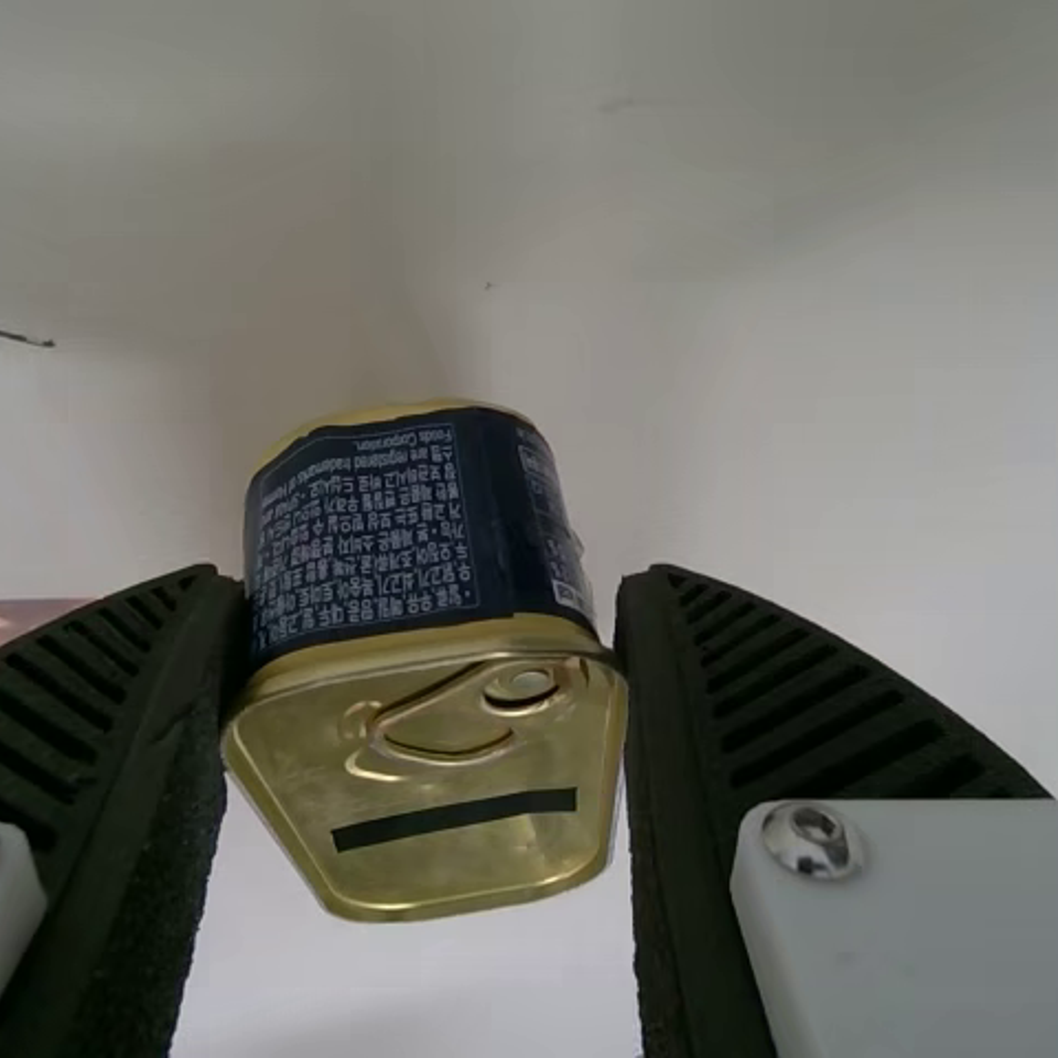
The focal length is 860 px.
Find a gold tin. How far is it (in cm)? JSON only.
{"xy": [424, 770], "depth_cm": 12.2}
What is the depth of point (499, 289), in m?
0.180
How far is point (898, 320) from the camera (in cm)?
20.8
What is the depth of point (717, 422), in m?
0.205
